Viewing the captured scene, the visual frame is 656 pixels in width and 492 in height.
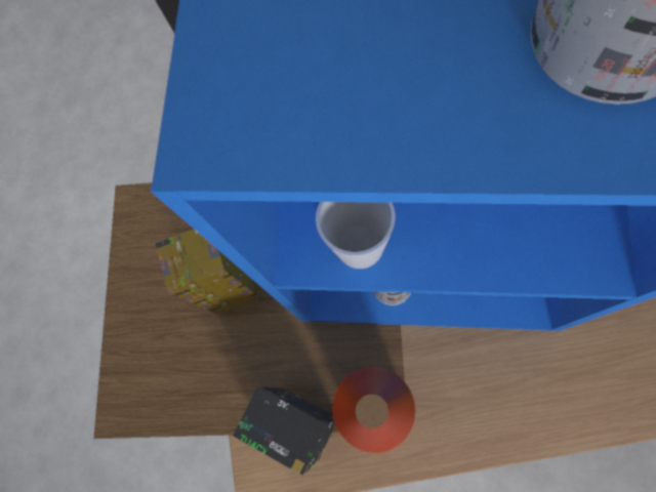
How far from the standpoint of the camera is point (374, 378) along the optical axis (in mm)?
538

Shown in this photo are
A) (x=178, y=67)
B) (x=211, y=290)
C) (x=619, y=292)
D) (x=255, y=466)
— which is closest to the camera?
(x=178, y=67)

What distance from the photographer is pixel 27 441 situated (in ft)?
4.812

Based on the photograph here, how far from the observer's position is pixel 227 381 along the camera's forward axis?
808 mm

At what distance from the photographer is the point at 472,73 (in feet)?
0.956

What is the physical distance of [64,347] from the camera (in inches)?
60.23

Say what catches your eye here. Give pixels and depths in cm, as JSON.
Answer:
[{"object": "cup", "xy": [356, 230], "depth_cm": 55.2}, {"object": "box", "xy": [204, 274], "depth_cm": 64.8}, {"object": "bottle", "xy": [373, 409], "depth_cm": 47.9}]

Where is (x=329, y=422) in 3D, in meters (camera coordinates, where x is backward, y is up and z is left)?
(-0.648, -0.220, -0.002)

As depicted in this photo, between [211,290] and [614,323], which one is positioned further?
[614,323]

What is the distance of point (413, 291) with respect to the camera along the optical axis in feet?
1.766

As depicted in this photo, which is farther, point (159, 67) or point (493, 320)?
point (159, 67)

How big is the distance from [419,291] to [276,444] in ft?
0.854

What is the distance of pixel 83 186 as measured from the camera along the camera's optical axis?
1.670 m

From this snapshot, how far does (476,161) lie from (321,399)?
587 mm

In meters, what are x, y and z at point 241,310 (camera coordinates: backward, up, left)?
(-0.837, -0.103, 0.139)

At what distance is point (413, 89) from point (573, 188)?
3.96 inches

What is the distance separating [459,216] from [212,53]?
1.067 ft

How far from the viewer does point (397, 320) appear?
0.792m
